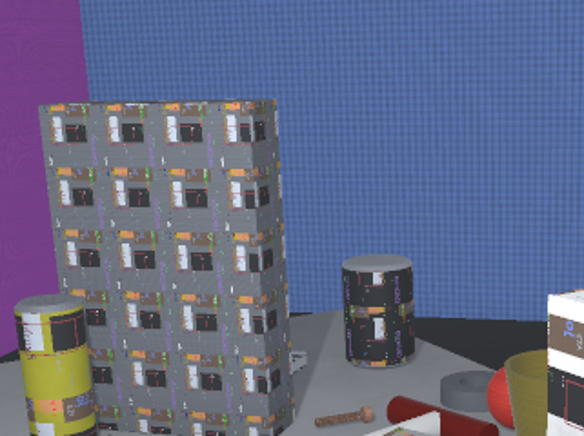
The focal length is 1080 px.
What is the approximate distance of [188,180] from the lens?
907 millimetres

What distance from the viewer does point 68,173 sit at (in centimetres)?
94.7

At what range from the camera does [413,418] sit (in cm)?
88.2

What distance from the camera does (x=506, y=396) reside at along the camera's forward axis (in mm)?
887

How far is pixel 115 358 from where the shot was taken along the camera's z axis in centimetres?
96.2

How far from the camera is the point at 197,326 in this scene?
0.926 meters

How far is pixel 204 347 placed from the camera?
927mm

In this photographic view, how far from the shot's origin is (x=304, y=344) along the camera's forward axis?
1.230 m
